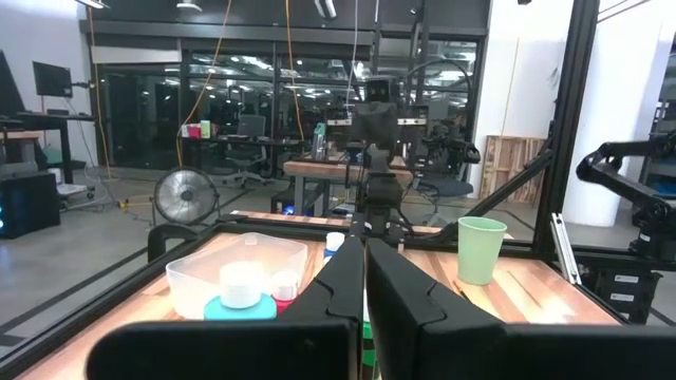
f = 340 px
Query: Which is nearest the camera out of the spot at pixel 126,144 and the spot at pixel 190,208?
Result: the spot at pixel 190,208
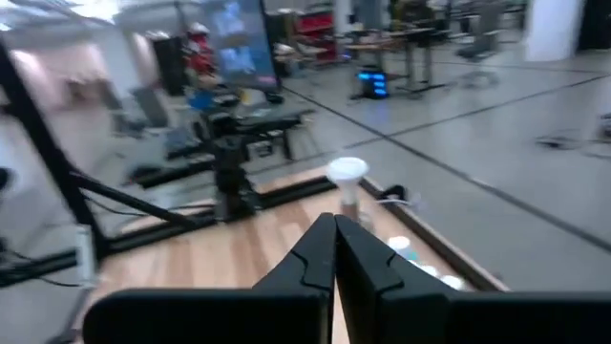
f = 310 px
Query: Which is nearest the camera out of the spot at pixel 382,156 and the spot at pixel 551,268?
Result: the spot at pixel 551,268
